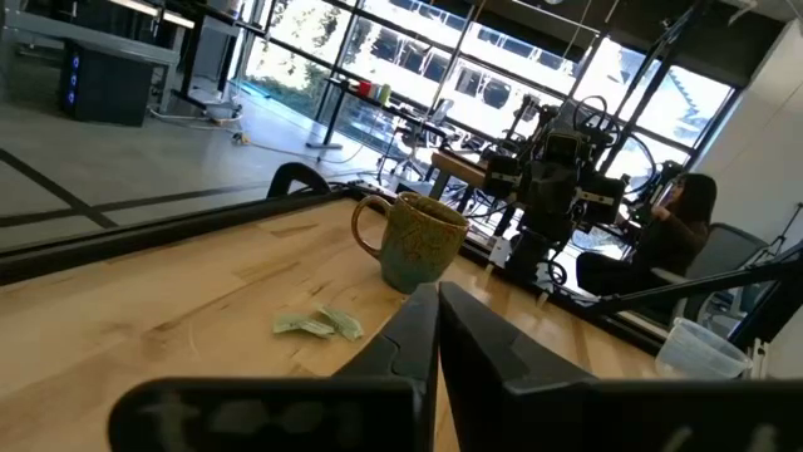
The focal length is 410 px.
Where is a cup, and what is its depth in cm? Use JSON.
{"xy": [428, 227], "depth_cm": 49.8}
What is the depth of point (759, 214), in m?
3.484
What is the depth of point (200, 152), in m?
3.359
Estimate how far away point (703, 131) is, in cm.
392.4
